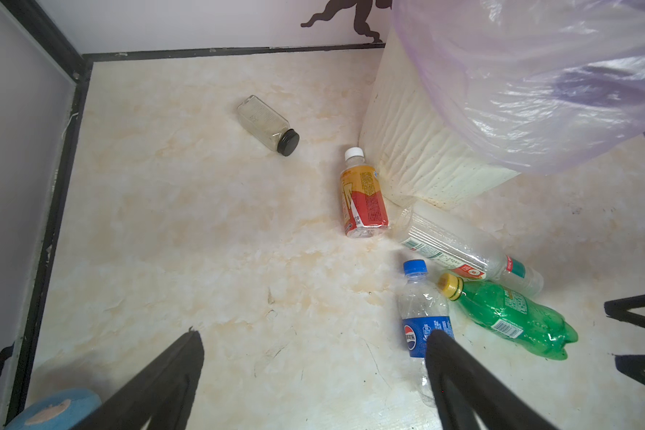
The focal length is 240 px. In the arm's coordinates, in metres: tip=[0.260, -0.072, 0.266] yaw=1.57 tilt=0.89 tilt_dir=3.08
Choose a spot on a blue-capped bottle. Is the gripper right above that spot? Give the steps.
Blue-capped bottle: at (422, 304)
Spot straight below the gripper: (298, 333)
Offset right in the picture ≈ 0.152 m
Offset up in the picture ≈ 0.029 m
Picture right, in the arm's axes = (cos(yaw), sin(yaw)) = (cos(1.57), sin(1.57)) = (0.001, 1.000)
Picture up, in the arm's axes = (-sin(yaw), cos(yaw)) = (-1.000, 0.001)
Move = offset right * picture right + offset up * picture up = 0.152 * (0.001, 1.000) + 0.029 * (-1.000, 0.001) = (-0.029, 0.152) m
Goal = tip + move = (0.260, -0.072) + (-0.029, 0.152) = (0.231, 0.080) m
Distance to move = sqrt((-0.029)^2 + 0.152^2) = 0.155 m
Lined up (within 0.02 m)? 0.155 >= 0.02, so no
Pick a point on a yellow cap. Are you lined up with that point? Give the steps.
Yellow cap: at (449, 282)
Spot straight below the gripper: (298, 333)
Offset right in the picture ≈ 0.198 m
Offset up in the picture ≈ 0.056 m
Picture right, in the arm's axes = (cos(yaw), sin(yaw)) = (cos(1.57), sin(1.57)) = (0.001, 1.000)
Picture up, in the arm's axes = (-sin(yaw), cos(yaw)) = (-1.000, 0.001)
Move = offset right * picture right + offset up * picture up = 0.198 * (0.001, 1.000) + 0.056 * (-1.000, 0.001) = (-0.056, 0.198) m
Goal = tip + move = (0.260, -0.072) + (-0.056, 0.198) = (0.204, 0.126) m
Distance to move = sqrt((-0.056)^2 + 0.198^2) = 0.206 m
Lined up (within 0.02 m)? 0.206 >= 0.02, so no
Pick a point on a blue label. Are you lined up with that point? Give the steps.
Blue label: at (417, 327)
Spot straight below the gripper: (298, 333)
Offset right in the picture ≈ 0.143 m
Offset up in the picture ≈ 0.005 m
Picture right, in the arm's axes = (cos(yaw), sin(yaw)) = (cos(1.57), sin(1.57)) = (0.001, 1.000)
Picture up, in the arm's axes = (-sin(yaw), cos(yaw)) = (-1.000, 0.001)
Move = offset right * picture right + offset up * picture up = 0.143 * (0.001, 1.000) + 0.005 * (-1.000, 0.001) = (-0.005, 0.143) m
Goal = tip + move = (0.260, -0.072) + (-0.005, 0.143) = (0.255, 0.071) m
Distance to move = sqrt((-0.005)^2 + 0.143^2) = 0.143 m
Lined up (within 0.02 m)? 0.143 >= 0.02, so no
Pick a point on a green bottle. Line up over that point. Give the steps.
Green bottle: at (526, 323)
Spot straight below the gripper: (298, 333)
Offset right in the picture ≈ 0.277 m
Offset up in the picture ≈ 0.009 m
Picture right, in the arm's axes = (cos(yaw), sin(yaw)) = (cos(1.57), sin(1.57)) = (0.001, 1.000)
Picture up, in the arm's axes = (-sin(yaw), cos(yaw)) = (-1.000, 0.001)
Move = offset right * picture right + offset up * picture up = 0.277 * (0.001, 1.000) + 0.009 * (-1.000, 0.001) = (-0.009, 0.277) m
Goal = tip + move = (0.260, -0.072) + (-0.009, 0.277) = (0.251, 0.205) m
Distance to move = sqrt((-0.009)^2 + 0.277^2) = 0.277 m
Lined up to begin with (within 0.02 m)? 0.277 >= 0.02, so no
